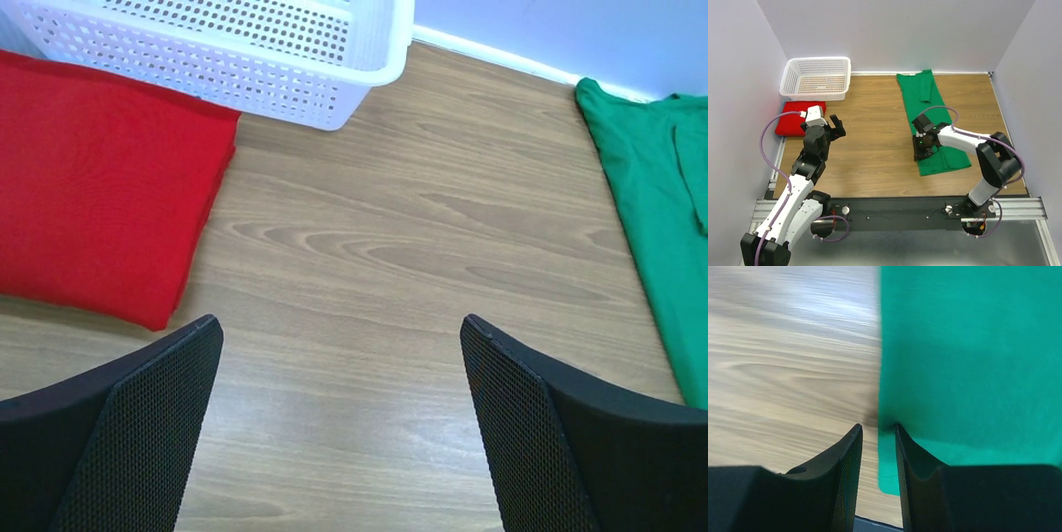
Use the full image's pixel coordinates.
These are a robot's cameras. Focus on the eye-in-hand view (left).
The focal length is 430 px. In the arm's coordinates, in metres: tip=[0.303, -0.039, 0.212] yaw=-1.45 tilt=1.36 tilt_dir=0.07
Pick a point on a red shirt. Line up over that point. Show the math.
Red shirt: pixel (94, 199)
Where the gripper would land: (289, 418)
Error right in the picture ≈ -0.154 m
Error up in the picture ≈ 0.137 m
Picture right, in the arm's axes = (cos(yaw), sin(yaw)) = (cos(-1.45), sin(-1.45)) = (0.121, -0.993)
Picture up, in the arm's axes = (-sin(yaw), cos(yaw)) = (0.993, 0.121)
Move = error right × picture right + error up × picture up = -0.154 × (0.121, -0.993) + 0.137 × (0.993, 0.121) = (0.117, 0.169) m
New position = tip + move = (0.303, -0.039) + (0.117, 0.169) = (0.420, 0.130) m
Distance to move = √(0.117² + 0.169²) = 0.206 m
Lined up to begin with (within 0.02 m)? 0.206 ≥ 0.02, so no
